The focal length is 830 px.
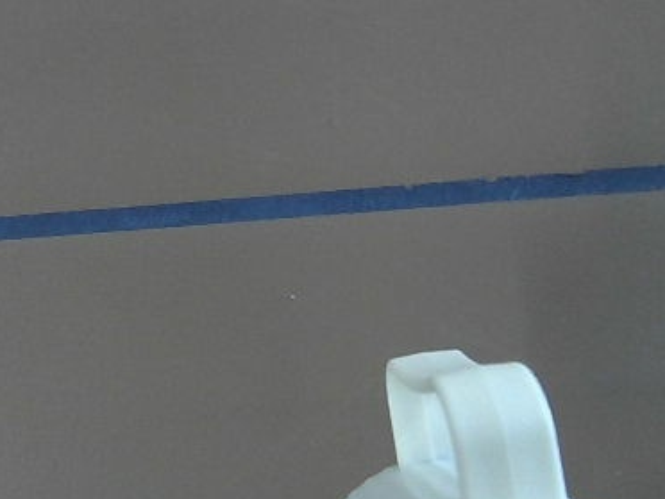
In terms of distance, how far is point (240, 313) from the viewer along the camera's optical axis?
1.121 ft

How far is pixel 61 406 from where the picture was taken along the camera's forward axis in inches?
13.37

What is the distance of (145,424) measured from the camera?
0.340 m

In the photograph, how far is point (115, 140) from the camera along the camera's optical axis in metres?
0.344

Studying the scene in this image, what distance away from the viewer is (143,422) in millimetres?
340

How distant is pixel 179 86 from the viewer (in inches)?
13.58

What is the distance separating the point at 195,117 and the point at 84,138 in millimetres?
47

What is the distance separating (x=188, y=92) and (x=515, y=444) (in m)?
0.224

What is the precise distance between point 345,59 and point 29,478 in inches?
8.60

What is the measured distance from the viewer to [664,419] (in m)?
0.341

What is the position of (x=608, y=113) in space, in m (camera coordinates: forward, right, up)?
(0.345, 0.111, 0.054)

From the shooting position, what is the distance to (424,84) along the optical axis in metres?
0.345

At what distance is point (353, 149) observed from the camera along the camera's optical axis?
344mm

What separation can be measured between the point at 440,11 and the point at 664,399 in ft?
0.593

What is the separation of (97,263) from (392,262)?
0.122 meters

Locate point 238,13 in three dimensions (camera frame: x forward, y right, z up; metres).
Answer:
(0.346, -0.039, 0.097)

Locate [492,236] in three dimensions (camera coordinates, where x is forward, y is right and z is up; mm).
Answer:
(343, 65, 5)

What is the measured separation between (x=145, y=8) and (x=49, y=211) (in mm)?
94
